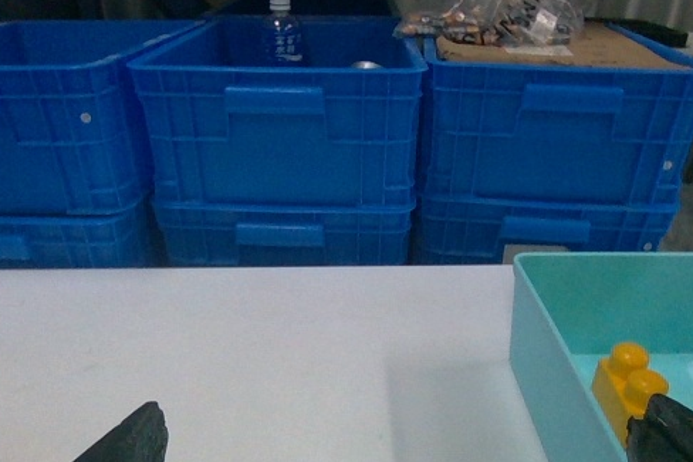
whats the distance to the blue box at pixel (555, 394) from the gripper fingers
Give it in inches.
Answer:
That's about 11.8 in.
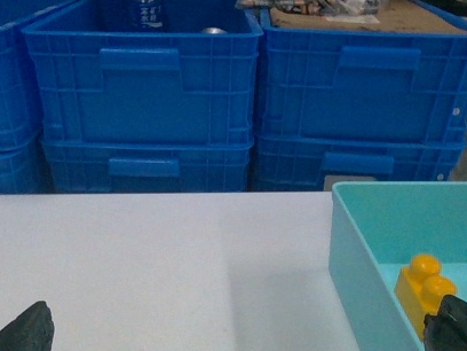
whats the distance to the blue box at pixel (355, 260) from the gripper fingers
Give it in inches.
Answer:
That's about 12.6 in.
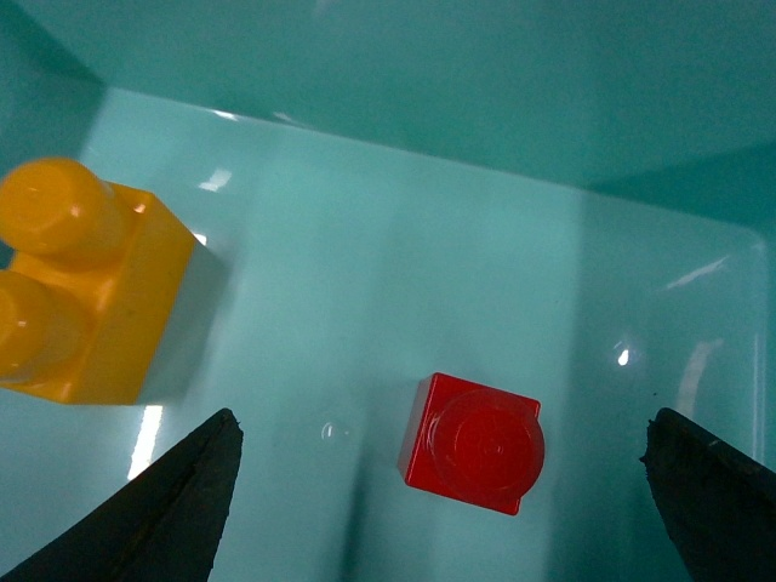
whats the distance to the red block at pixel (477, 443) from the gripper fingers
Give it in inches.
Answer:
That's about 0.7 in.
